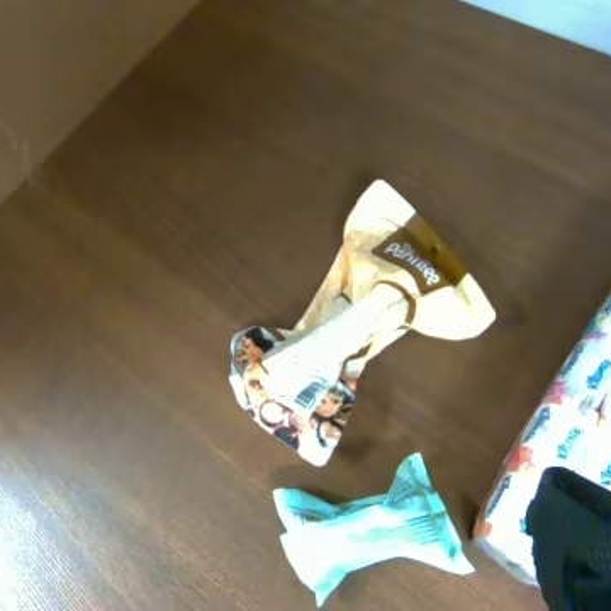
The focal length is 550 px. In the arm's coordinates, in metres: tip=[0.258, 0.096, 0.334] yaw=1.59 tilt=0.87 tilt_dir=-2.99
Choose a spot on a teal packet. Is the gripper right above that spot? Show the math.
Teal packet: pixel (341, 537)
Where the gripper would land: (330, 534)
Gap right in the picture: about 0.008 m
Gap up in the picture: about -0.002 m
Picture right, in the arm's axes = (cos(yaw), sin(yaw)) = (cos(1.59), sin(1.59)) = (-0.019, 1.000)
Picture up, in the arm's axes = (-sin(yaw), cos(yaw)) = (-1.000, -0.019)
Move = gap right * picture right + gap up * picture up = 0.008 * (-0.019, 1.000) + (-0.002) * (-1.000, -0.019) = (0.002, 0.008) m
Goal = tip + move = (0.258, 0.096) + (0.002, 0.008) = (0.260, 0.104) m
Length of the move = sqrt(0.002^2 + 0.008^2) = 0.008 m
Lined up (within 0.02 m)? 0.008 < 0.02, so yes
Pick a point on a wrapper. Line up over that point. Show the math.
Wrapper: pixel (399, 285)
Where the gripper would land: (330, 534)
Gap right in the picture: about 0.061 m
Gap up in the picture: about 0.180 m
Picture right, in the arm's axes = (cos(yaw), sin(yaw)) = (cos(1.59), sin(1.59)) = (-0.019, 1.000)
Picture up, in the arm's axes = (-sin(yaw), cos(yaw)) = (-1.000, -0.019)
Move = gap right * picture right + gap up * picture up = 0.061 * (-0.019, 1.000) + 0.180 * (-1.000, -0.019) = (-0.181, 0.058) m
Goal = tip + move = (0.258, 0.096) + (-0.181, 0.058) = (0.077, 0.154) m
Length of the move = sqrt((-0.181)^2 + 0.058^2) = 0.190 m
Lined up already (within 0.02 m)? 0.190 >= 0.02, so no
